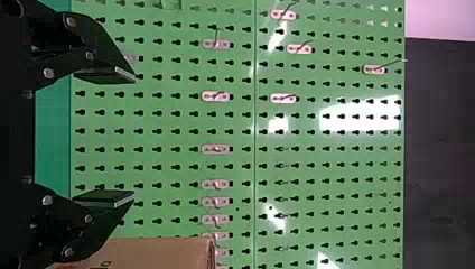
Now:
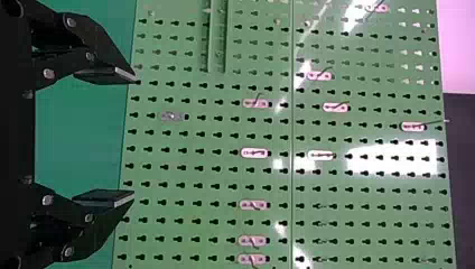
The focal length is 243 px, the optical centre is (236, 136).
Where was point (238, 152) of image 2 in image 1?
[198, 96]
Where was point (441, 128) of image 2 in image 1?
[401, 71]
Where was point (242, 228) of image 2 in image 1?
[205, 172]
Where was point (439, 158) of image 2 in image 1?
[397, 101]
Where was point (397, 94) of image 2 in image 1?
[361, 36]
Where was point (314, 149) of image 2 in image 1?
[276, 92]
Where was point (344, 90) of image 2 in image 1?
[308, 30]
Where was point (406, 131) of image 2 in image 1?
[367, 74]
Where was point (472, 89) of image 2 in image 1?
[432, 34]
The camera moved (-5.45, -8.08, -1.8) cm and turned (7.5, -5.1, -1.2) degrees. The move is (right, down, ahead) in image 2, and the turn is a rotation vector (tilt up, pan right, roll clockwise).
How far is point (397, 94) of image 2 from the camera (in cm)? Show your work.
In image 1: (361, 36)
Lens distortion: small
With the camera's turn undone = (361, 36) rotated by (-7.5, 5.1, 1.2) degrees = (385, 70)
Shift in y = 70 - 94 = -24 px
Pixels from centre = 70 - 136 = -66 px
Depth = (focal length * move down - pixels from centre * move ahead) / shift = (243 * (-8.08) - (-66) * (-1.8)) / (-24) = (-1963.44 - 118.8) / (-24) = -2082.24 / (-24) = 86.8 cm
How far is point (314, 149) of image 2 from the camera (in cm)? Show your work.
In image 1: (276, 92)
Lens distortion: small
With the camera's turn undone = (276, 92) rotated by (-7.5, 5.1, 1.2) degrees = (298, 125)
Shift in y = 125 - 149 = -24 px
Pixels from centre = 125 - 136 = -11 px
Depth = (focal length * move down - pixels from centre * move ahead) / shift = (243 * (-8.08) - (-11) * (-1.8)) / (-24) = (-1963.44 - 19.8) / (-24) = -1983.24 / (-24) = 82.6 cm
